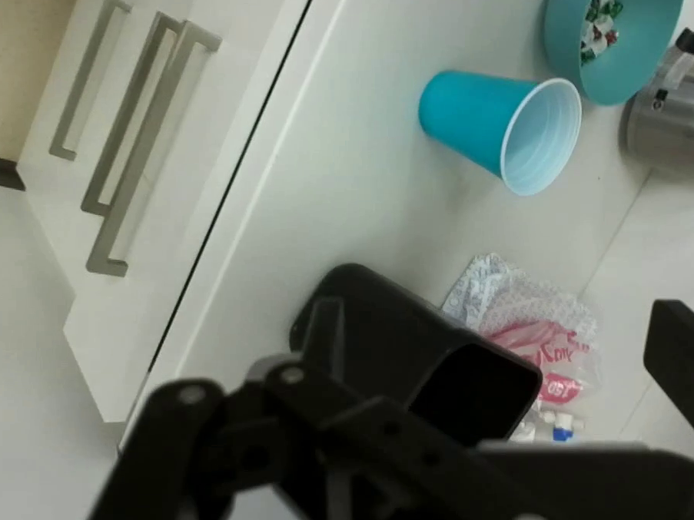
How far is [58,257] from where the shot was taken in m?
0.944

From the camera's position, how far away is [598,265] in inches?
34.91

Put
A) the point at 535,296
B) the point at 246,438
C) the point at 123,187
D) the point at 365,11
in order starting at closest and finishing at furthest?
the point at 246,438, the point at 365,11, the point at 123,187, the point at 535,296

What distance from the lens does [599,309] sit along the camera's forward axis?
2.883 feet

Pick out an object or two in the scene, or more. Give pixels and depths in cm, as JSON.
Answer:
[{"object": "black bin", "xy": [395, 329], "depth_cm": 44.4}, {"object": "closed top drawer", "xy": [187, 187], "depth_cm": 52.7}]

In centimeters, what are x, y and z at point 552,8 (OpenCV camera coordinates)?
(20.1, -24.7, 53.9)

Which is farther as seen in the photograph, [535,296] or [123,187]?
[535,296]

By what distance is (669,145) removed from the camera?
0.696 metres

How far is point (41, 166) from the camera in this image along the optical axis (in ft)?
3.592

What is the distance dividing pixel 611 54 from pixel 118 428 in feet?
2.180

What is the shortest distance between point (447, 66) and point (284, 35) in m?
0.151

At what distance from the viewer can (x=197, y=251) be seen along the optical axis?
0.500 m

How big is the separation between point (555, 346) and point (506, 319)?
0.218 ft

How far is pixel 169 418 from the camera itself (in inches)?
4.06

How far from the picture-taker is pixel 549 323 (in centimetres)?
69.0

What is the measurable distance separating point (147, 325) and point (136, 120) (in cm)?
25.7

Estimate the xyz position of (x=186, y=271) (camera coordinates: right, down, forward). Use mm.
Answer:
(-140, 10, 507)

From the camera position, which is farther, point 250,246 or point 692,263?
point 692,263
